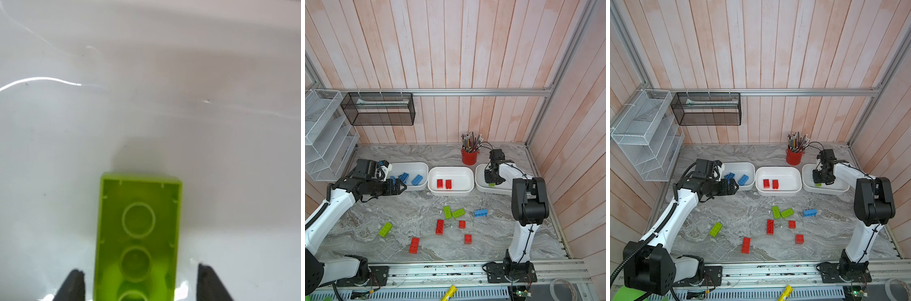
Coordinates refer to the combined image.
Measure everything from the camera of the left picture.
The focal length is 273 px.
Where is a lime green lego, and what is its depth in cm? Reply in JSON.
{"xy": [136, 223], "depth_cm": 10.4}
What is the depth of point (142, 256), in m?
0.103
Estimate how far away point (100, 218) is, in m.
0.102
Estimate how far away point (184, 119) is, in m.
0.117
